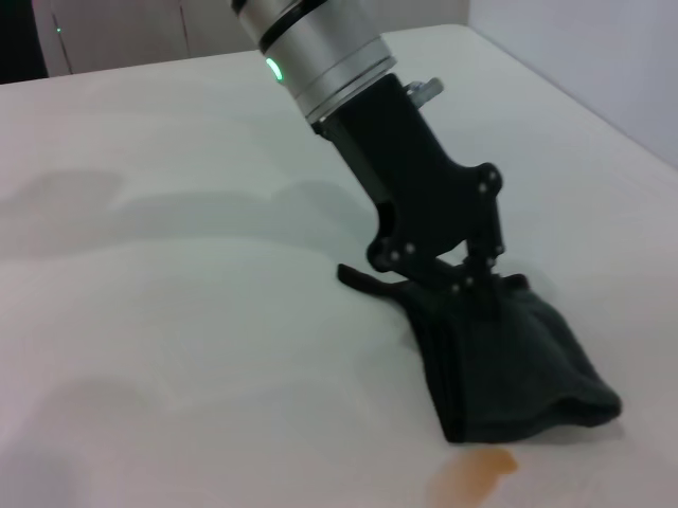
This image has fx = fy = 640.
How far is it from the rag at [509, 361] over to the surface at [515, 124]?
A. 0.33m B. 0.15m C. 0.07m
Answer: A. 0.33m
Distance from the surface at [523, 197] to the surface at [13, 318]?
A. 0.39m B. 0.58m C. 0.89m D. 0.25m
Answer: A. 0.39m
How far does the camera sit from the surface at [571, 410]?
A. 0.82m B. 0.53m C. 1.27m D. 0.35m
Answer: D. 0.35m
Distance of the rag at [509, 361] from the lens?
A. 0.35m B. 1.09m C. 0.52m D. 0.75m
Answer: A. 0.35m
Quick one: depth of the surface at [557, 395]?
A. 0.34m B. 0.61m
Answer: A. 0.34m
Say the depth of the surface at [27, 98].
A. 1.14m B. 0.65m C. 2.01m
Answer: B. 0.65m
how far away is the surface at [13, 318] from the camera in this shot
A. 0.65m B. 0.41m C. 1.02m D. 1.61m
Answer: B. 0.41m
Let me know the depth of the surface at [515, 124].
A. 0.62m B. 0.29m
Answer: A. 0.62m
